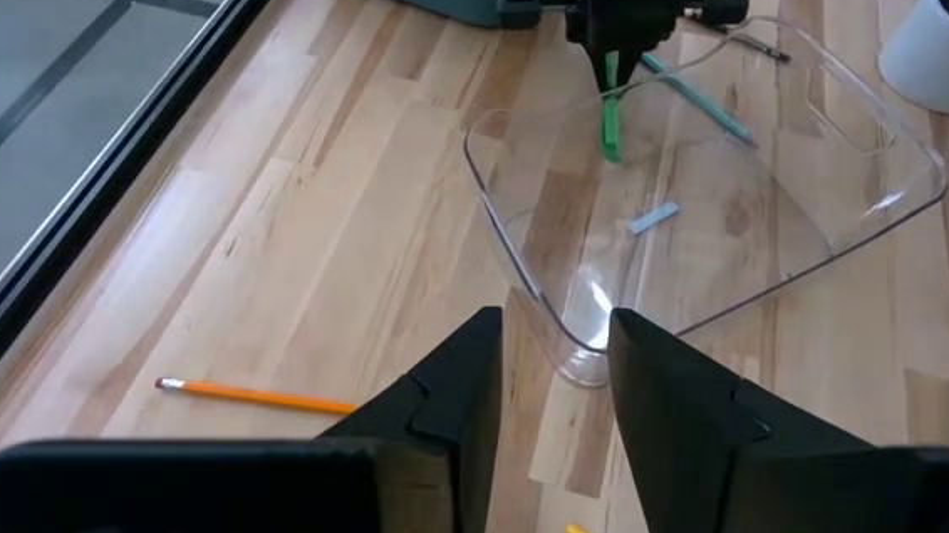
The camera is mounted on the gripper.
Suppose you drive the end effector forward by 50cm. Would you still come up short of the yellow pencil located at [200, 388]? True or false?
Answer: false
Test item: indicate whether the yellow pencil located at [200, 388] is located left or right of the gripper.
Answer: left
